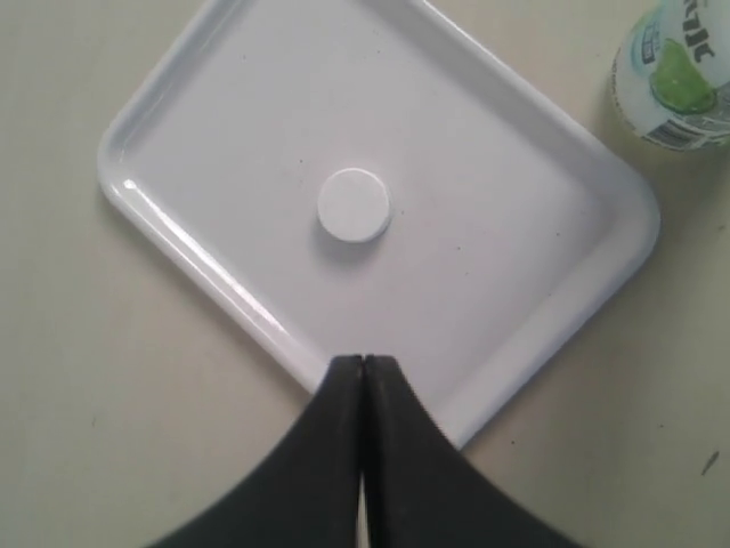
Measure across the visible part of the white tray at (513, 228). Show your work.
Actual size ≈ 26.7 cm
Opposite edges: (180, 36), (554, 350)
Apparent size = √((554 - 180)² + (350 - 36)²) = 488 px
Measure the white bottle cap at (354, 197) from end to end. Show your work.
Actual size ≈ 4.0 cm
Opposite edges: (354, 168), (354, 242)
Apparent size = 242 - 168 = 74 px
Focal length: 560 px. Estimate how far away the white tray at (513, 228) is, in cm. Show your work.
Distance = focal length × actual size / apparent size = 560 × 26.7 / 488 = 30.6 cm
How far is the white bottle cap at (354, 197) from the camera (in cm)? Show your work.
Distance = focal length × actual size / apparent size = 560 × 4.0 / 74 = 30.3 cm
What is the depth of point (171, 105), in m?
0.322
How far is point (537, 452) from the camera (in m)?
0.292
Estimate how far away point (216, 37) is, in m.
0.318
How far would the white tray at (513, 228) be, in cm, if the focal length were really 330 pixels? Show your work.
Distance = focal length × actual size / apparent size = 330 × 26.7 / 488 = 18.1 cm
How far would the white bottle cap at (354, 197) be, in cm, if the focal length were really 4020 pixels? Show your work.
Distance = focal length × actual size / apparent size = 4020 × 4.0 / 74 = 217.3 cm
